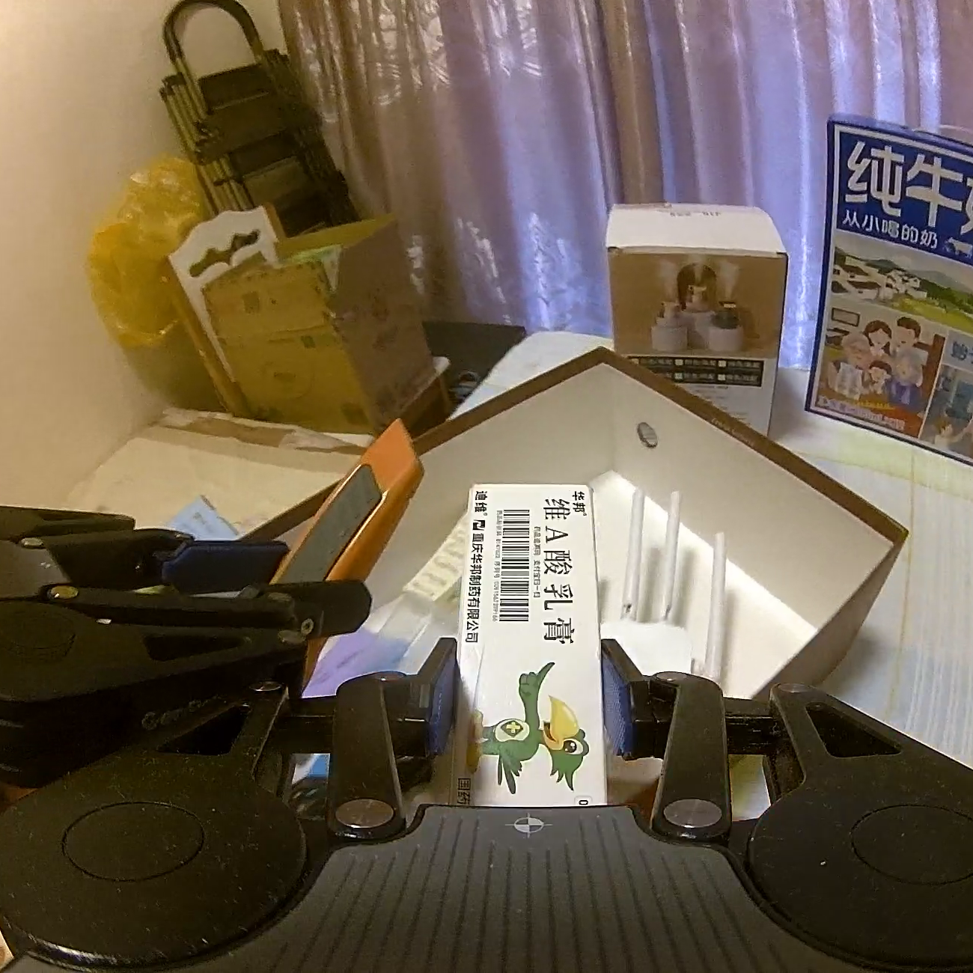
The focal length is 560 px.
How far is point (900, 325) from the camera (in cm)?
36.9
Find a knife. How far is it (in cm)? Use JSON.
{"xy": [358, 510], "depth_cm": 19.8}
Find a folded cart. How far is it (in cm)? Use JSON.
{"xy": [245, 128], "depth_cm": 118.8}
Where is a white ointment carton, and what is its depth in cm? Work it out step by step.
Location: (530, 599)
Edge pixels: (458, 648), (600, 642)
Size in the image = √((600 − 458)² + (648 − 642)²) = 142 px
Real size ≈ 3.4 cm
Depth = focal length × real size ÷ size in the image = 560 × 3.4 ÷ 142 = 13.4 cm
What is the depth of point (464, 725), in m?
0.119
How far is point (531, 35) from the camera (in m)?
0.976
